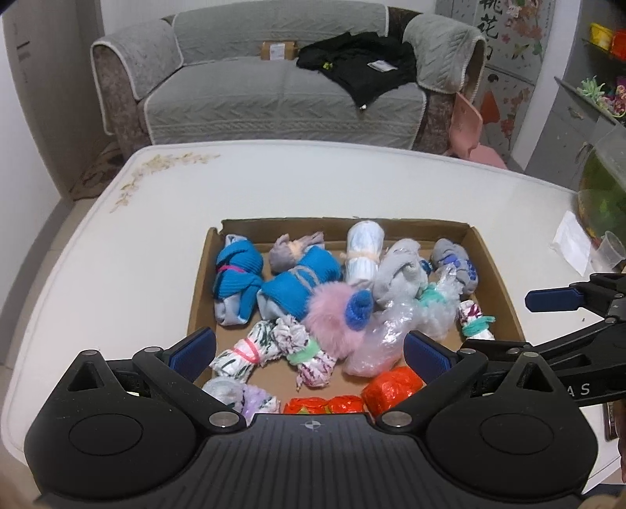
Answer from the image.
Which is more close to camera, the white counter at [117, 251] or the pink fluffy ball?
The pink fluffy ball
Can I get the width of the white roll?
3.3 centimeters
which is nearer, the sofa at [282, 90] or the white roll
The white roll
Work out how far the cardboard box is from the camera's viewpoint.
31.9 centimeters
